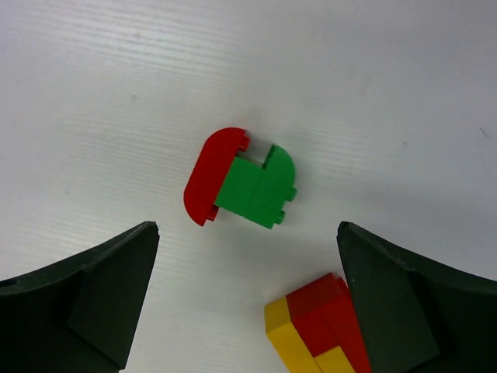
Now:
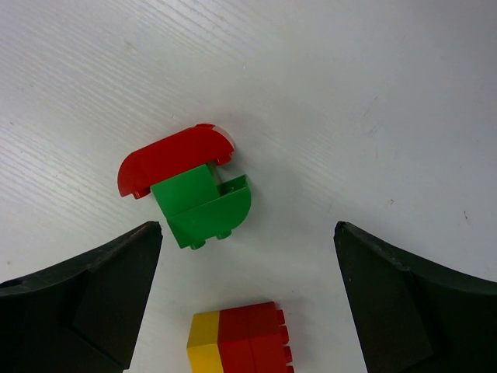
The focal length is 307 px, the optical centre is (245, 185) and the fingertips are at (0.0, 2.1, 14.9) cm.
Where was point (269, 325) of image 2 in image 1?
[332, 292]
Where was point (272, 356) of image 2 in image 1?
[343, 316]
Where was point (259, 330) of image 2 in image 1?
[325, 299]
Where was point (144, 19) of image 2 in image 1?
[139, 72]
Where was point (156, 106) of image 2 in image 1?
[172, 136]
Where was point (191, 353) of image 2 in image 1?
[271, 337]
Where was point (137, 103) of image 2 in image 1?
[155, 141]
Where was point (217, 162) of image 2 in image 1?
[242, 148]
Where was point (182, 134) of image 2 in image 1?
[206, 146]
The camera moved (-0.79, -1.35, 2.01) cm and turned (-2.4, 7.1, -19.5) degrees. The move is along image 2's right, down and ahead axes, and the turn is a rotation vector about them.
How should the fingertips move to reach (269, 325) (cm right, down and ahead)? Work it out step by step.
Match in image 1: (332, 292)
Lens distortion: small
Without the rotation = (332, 292) rotated by (2.4, -7.1, 19.5) degrees = (255, 292)
Shift in y = 292 - 325 = -33 px
Pixels from centre = 292 - 185 = 107 px
Depth = (focal length * move down - pixels from centre * move ahead) / shift = (307 * (-1.35) - 107 * 2.01) / (-33) = (-414.45 - 215.07) / (-33) = -629.52 / (-33) = 19.1 cm
Right of the camera = (x - centre x) * depth / focal length = (269 - 245) * 19.1 / 307 = 1.5 cm
Down from the camera = (y - centre y) * depth / focal length = (325 - 185) * 19.1 / 307 = 8.7 cm
From the fingertips = (right, down, depth) - fingertips = (1.5, 8.7, 19.1) - (0.0, 2.1, 14.9) = (1.5, 6.6, 4.2) cm
Between the fingers? no
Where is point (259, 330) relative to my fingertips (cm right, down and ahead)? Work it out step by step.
Match in image 1: (325, 299)
Lens distortion: small
Without the rotation = (325, 299) rotated by (2.4, -7.1, 19.5) degrees = (246, 296)
Shift in y = 296 - 330 = -34 px
Pixels from centre = 296 - 185 = 111 px
Depth = (focal length * move down - pixels from centre * move ahead) / shift = (307 * (-1.35) - 111 * 2.01) / (-34) = (-414.45 - 223.11) / (-34) = -637.56 / (-34) = 18.8 cm
Right of the camera = (x - centre x) * depth / focal length = (259 - 245) * 18.8 / 307 = 0.9 cm
Down from the camera = (y - centre y) * depth / focal length = (330 - 185) * 18.8 / 307 = 8.9 cm
From the fingertips = (right, down, depth) - fingertips = (0.9, 8.9, 18.8) - (0.0, 2.1, 14.9) = (0.9, 6.8, 3.9) cm
Between the fingers? no
